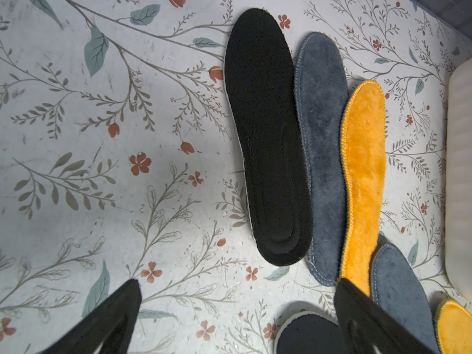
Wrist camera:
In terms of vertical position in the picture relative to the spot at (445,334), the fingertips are further up.
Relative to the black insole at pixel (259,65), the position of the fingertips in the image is lower.
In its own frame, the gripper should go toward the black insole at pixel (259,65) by 0.9 in to the right and 3.6 in up.
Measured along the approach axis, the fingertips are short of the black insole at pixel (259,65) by 6.5 in.
